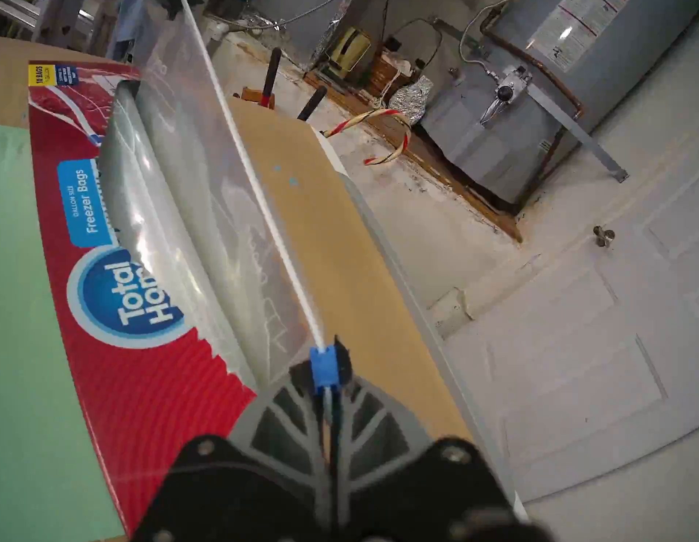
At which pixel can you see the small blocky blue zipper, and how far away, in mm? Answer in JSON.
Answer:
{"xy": [325, 370], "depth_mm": 104}

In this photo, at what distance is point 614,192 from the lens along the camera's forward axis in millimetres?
1233

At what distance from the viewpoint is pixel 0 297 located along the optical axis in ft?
0.503

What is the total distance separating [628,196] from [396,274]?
1.255 meters

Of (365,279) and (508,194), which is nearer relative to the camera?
(365,279)

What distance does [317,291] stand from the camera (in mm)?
306

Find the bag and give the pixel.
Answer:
[209,189]

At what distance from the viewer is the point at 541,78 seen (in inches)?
48.09

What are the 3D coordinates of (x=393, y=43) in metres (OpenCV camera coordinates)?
(0.205, -1.020, 1.534)

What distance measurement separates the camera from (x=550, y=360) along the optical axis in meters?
1.131

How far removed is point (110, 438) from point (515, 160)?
5.173ft

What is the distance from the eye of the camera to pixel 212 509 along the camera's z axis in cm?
5.6

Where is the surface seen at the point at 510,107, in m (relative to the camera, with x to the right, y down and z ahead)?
(0.612, -0.619, 1.299)

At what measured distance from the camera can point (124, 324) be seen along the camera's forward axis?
0.613ft

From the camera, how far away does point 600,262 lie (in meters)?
1.166

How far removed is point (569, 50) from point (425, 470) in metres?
1.594

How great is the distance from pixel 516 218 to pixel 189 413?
1.778 meters

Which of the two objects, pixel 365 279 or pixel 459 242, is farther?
pixel 459 242
